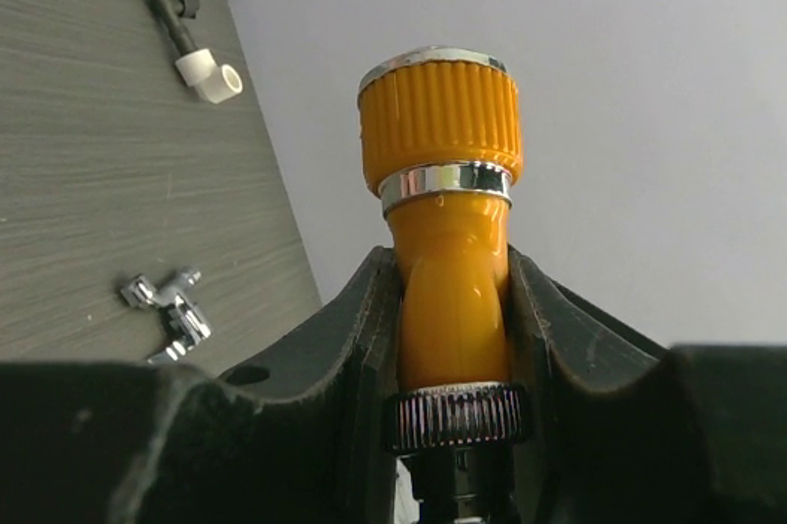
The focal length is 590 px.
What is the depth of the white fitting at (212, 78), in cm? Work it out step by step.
True size ~ 6.1 cm
Opposite edges: (187, 55), (232, 96)
Size in the image = sqrt((232 - 187)**2 + (96 - 55)**2) = 61 px
Depth = focal length * true size / size in the image = 590 * 6.1 / 61 = 59.0 cm
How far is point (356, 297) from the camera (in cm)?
10.8
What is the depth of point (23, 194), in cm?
40.8
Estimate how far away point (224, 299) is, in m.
0.594
